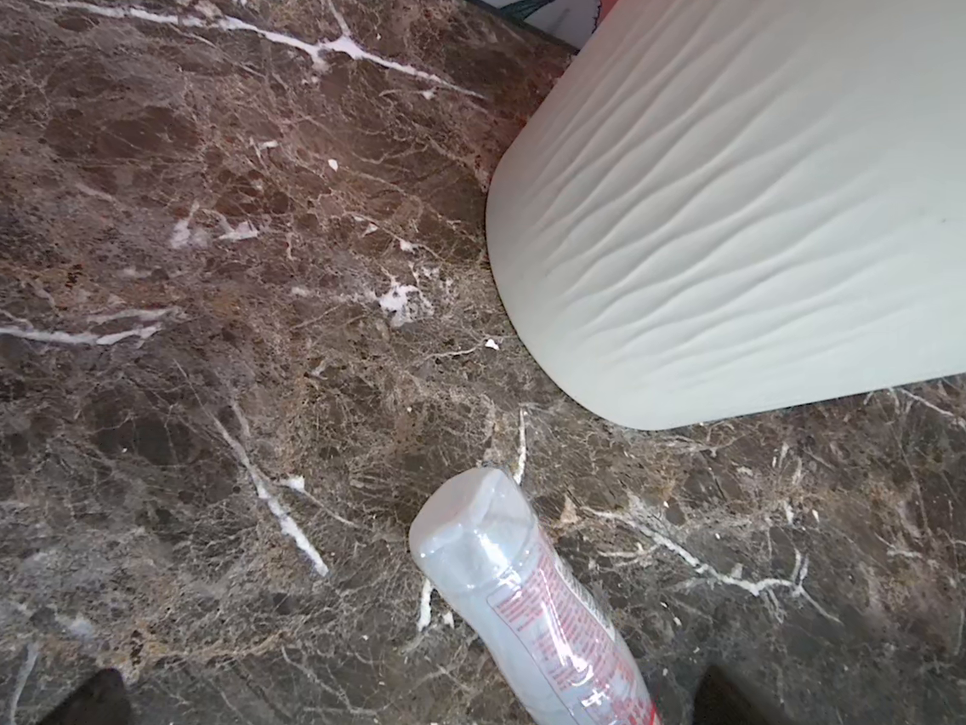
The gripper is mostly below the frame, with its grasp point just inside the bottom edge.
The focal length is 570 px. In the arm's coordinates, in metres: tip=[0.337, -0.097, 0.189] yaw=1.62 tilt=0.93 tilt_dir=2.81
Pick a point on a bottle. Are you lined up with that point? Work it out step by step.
Bottle: pixel (483, 551)
Where the gripper would land, going straight down: (230, 646)
Offset right in the image ≈ 0.088 m
Offset up in the image ≈ 0.033 m
Image right, in the arm's axes = (cos(yaw), sin(yaw)) = (cos(1.62), sin(1.62)) = (-0.049, 0.999)
Image up, in the arm's axes = (-sin(yaw), cos(yaw)) = (-0.999, -0.049)
Move = offset right * image right + offset up * image up = 0.088 * (-0.049, 0.999) + 0.033 * (-0.999, -0.049) = (-0.037, 0.086) m
Target = tip + move = (0.337, -0.097) + (-0.037, 0.086) = (0.300, -0.011) m
Length of the move = sqrt((-0.037)^2 + 0.086^2) = 0.094 m
Lined up (within 0.02 m)? 0.094 >= 0.02, so no
